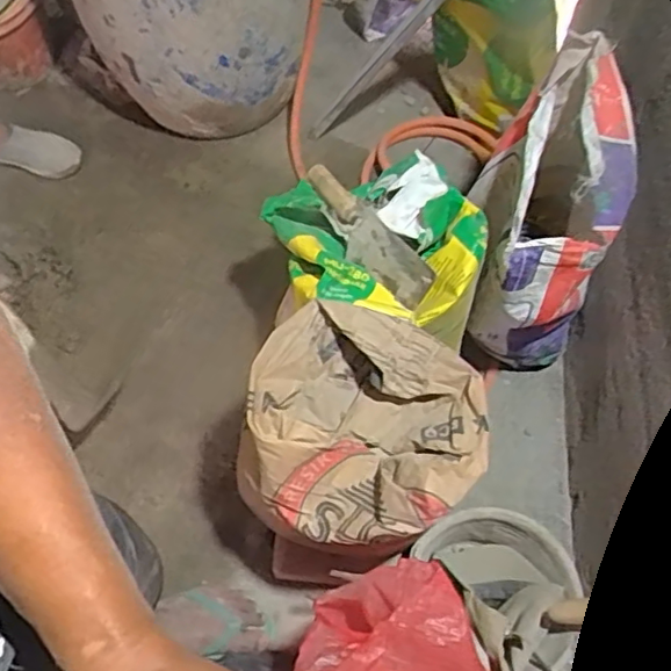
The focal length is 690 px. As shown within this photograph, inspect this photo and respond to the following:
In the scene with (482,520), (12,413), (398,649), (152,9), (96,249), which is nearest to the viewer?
(12,413)

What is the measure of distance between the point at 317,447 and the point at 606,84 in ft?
2.019

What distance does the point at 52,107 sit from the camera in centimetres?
162.4

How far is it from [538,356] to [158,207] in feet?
2.702

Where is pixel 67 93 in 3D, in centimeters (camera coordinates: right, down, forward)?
(-63.1, -57.1, 163.4)

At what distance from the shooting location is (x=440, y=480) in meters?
0.777

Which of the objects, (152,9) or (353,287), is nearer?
(353,287)

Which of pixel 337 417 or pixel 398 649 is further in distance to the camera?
pixel 337 417

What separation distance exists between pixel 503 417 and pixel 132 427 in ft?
2.217

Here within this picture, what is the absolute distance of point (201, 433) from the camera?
1.248 metres

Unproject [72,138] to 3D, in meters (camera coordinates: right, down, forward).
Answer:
(-0.591, -0.442, 1.557)

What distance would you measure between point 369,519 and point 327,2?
1373mm

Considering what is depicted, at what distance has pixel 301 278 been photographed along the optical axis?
1003 millimetres

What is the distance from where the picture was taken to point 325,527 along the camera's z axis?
2.794 ft

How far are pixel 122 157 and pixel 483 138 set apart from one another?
0.785 metres

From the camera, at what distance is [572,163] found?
3.581 feet

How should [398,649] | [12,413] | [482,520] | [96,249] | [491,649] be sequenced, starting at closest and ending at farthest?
1. [12,413]
2. [398,649]
3. [491,649]
4. [482,520]
5. [96,249]

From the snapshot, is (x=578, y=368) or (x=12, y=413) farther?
(x=578, y=368)

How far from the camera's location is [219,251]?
54.70 inches

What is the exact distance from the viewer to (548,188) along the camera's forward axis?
3.793ft

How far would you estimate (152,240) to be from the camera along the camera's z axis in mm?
1415

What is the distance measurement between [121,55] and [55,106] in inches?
16.50

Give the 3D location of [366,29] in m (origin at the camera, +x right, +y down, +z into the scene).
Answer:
(0.071, -0.710, 1.608)
